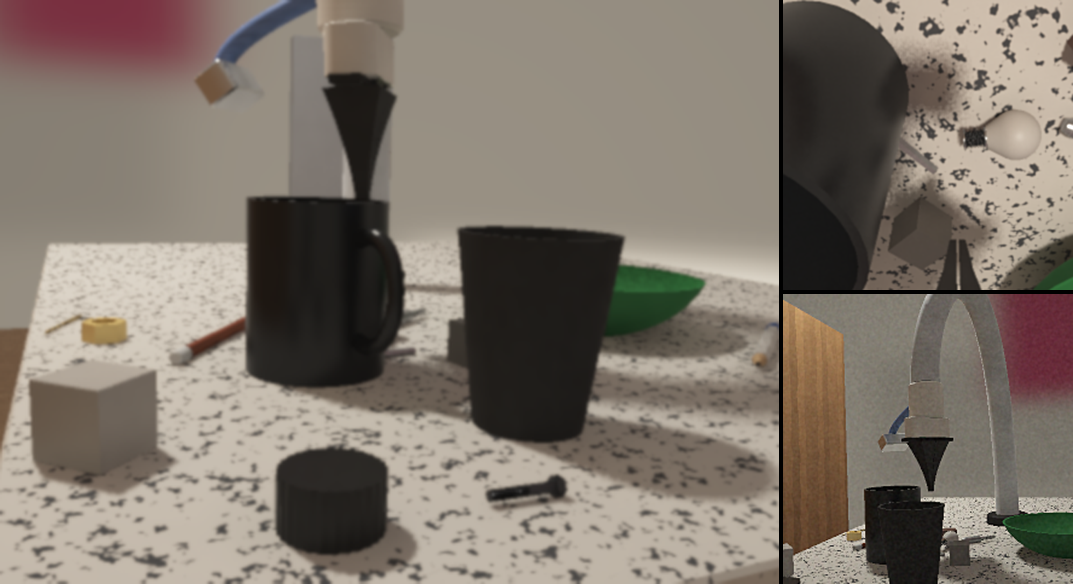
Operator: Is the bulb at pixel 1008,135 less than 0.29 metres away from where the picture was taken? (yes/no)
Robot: Yes
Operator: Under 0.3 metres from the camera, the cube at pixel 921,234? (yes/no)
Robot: Yes
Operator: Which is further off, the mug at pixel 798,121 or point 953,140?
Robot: point 953,140
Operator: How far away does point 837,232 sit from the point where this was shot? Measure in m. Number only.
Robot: 0.149
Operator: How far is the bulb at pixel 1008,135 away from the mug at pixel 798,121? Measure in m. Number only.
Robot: 0.104
